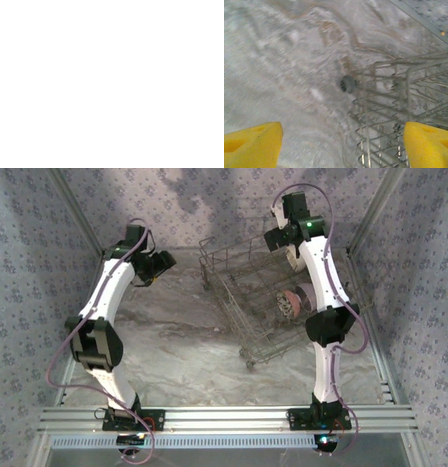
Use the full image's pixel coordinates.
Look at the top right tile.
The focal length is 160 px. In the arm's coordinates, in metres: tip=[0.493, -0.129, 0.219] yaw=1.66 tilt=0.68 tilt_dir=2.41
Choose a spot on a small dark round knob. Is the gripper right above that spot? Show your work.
Small dark round knob: pixel (348, 84)
Where the gripper would land: (282, 92)
Error right in the picture ≈ 0.109 m
Error up in the picture ≈ 0.010 m
Picture right, in the arm's axes = (cos(yaw), sin(yaw)) = (cos(1.66), sin(1.66)) = (-0.089, 0.996)
Picture up, in the arm's axes = (-sin(yaw), cos(yaw)) = (-0.996, -0.089)
Move = error right · picture right + error up · picture up = 0.109 · (-0.089, 0.996) + 0.010 · (-0.996, -0.089) = (-0.020, 0.108) m
Target = tip + move = (0.493, -0.129) + (-0.020, 0.108) = (0.473, -0.021) m
Length of the move = √((-0.020)² + 0.108²) = 0.110 m
Lined up (within 0.02 m)? 0.110 ≥ 0.02, so no
